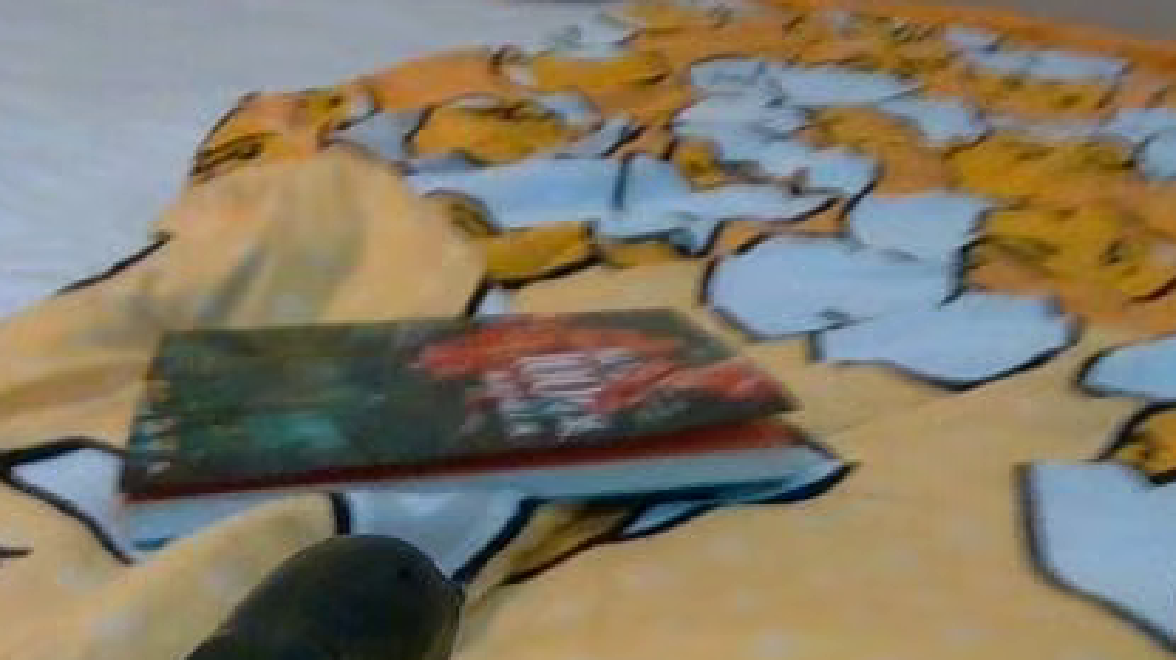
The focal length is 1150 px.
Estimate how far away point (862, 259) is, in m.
0.569
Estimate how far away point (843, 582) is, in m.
0.329
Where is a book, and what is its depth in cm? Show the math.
Pixel: (440, 403)
Opposite edges: (124, 443), (785, 391)
Size in pixels = sqrt((785 - 124)^2 + (443 - 391)^2) = 663 px
Actual size ≈ 19.5 cm
Depth = focal length * actual size / size in pixels = 1150 * 19.5 / 663 = 33.8 cm
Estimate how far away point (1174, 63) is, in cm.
105.3
